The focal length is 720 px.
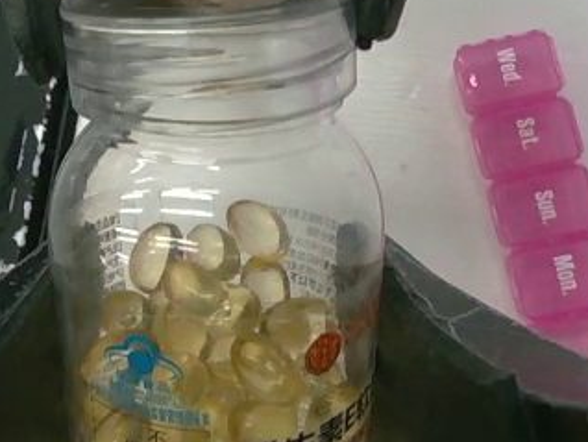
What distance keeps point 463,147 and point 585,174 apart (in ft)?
0.165

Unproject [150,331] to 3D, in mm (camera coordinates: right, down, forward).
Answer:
(-18, 14, 93)

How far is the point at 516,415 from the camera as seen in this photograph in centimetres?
6.6

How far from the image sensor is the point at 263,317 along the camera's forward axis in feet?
0.309

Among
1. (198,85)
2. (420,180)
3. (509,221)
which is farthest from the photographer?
(420,180)

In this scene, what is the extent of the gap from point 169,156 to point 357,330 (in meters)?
0.037

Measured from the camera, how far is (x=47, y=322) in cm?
10.2

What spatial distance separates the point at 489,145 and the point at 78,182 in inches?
8.91

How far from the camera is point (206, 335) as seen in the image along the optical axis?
0.093 metres

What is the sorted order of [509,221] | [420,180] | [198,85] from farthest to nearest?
1. [420,180]
2. [509,221]
3. [198,85]

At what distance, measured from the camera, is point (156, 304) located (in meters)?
0.092

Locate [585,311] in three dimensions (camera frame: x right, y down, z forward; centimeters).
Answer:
(10.9, 3.3, 28.7)

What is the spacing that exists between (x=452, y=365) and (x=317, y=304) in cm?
2.0

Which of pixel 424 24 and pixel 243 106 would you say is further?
pixel 424 24

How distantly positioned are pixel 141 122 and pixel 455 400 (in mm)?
50

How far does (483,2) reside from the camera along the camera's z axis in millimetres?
323

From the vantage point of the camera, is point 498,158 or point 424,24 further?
point 424,24

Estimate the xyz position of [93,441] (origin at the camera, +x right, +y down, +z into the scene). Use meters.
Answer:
(-0.028, 0.030, 0.100)

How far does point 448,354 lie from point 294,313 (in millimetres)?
20

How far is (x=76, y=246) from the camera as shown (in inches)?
3.92

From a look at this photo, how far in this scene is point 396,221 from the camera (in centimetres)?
31.6

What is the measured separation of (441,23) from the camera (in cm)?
32.3

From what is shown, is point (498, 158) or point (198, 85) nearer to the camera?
point (198, 85)
